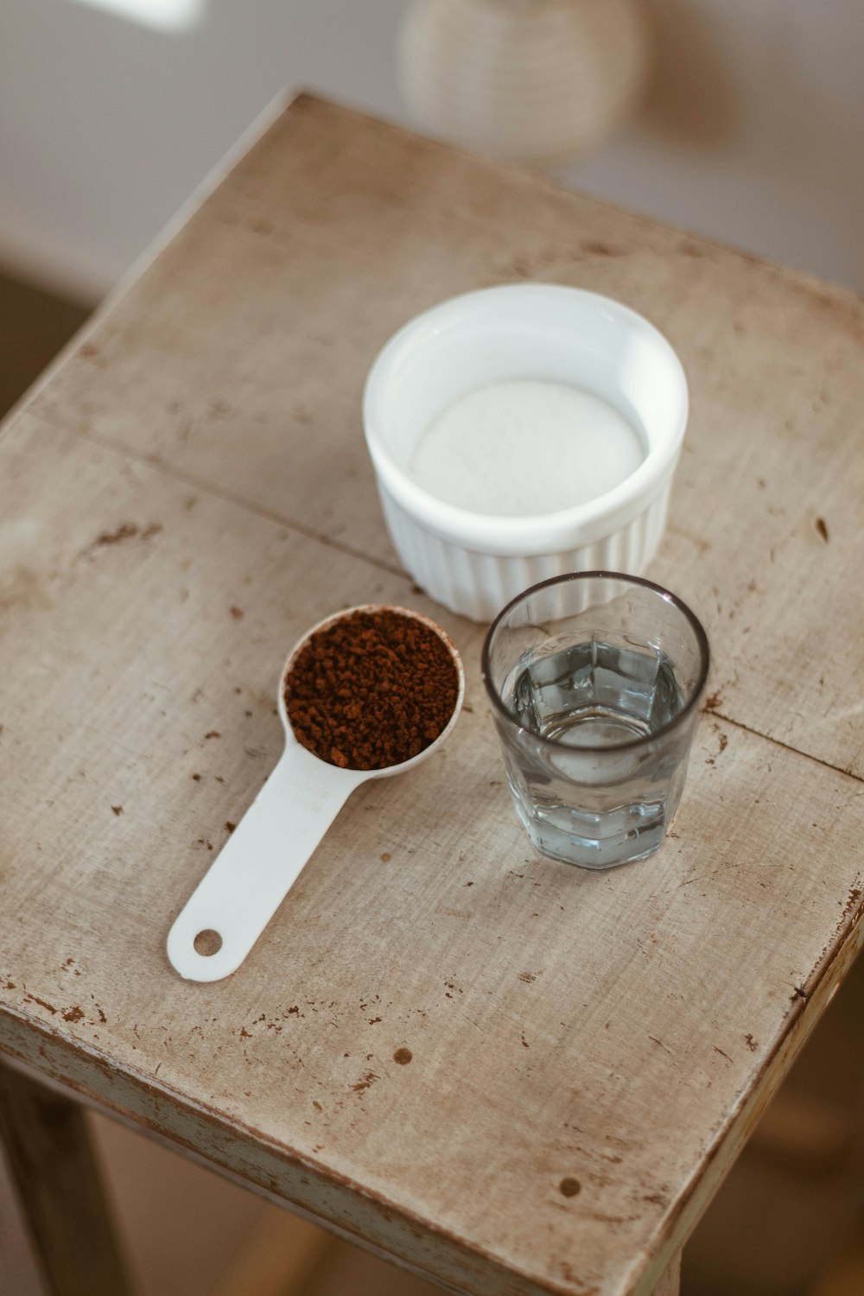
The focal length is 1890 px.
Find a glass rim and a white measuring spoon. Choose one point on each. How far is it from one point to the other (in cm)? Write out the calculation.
Glass rim: at (600, 577), depth ~ 48.4 cm
White measuring spoon: at (276, 837), depth ~ 49.9 cm
Gap across the image ~ 10.8 cm
Depth gap = 49.9 - 48.4 = 1.5 cm
Distance = sqrt(gap across the image**2 + depth gap**2) = sqrt(10.8**2 + 1.5**2) = 10.9 cm
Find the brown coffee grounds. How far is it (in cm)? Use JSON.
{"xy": [371, 689], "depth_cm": 51.5}
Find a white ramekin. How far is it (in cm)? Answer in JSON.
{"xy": [505, 354], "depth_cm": 54.9}
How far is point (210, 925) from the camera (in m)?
0.492
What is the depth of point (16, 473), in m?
0.582
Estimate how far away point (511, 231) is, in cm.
61.9
